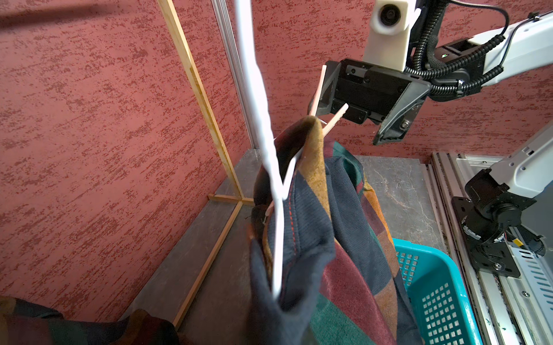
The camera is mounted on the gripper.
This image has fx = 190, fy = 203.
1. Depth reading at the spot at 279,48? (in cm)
around 69.3cm
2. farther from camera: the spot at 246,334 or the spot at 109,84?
the spot at 109,84
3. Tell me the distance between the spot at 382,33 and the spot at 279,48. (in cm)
around 56.9cm
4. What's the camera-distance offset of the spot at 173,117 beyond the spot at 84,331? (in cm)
around 24.8cm
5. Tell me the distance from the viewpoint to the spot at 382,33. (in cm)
around 20.5cm
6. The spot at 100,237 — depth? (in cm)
around 42.6cm
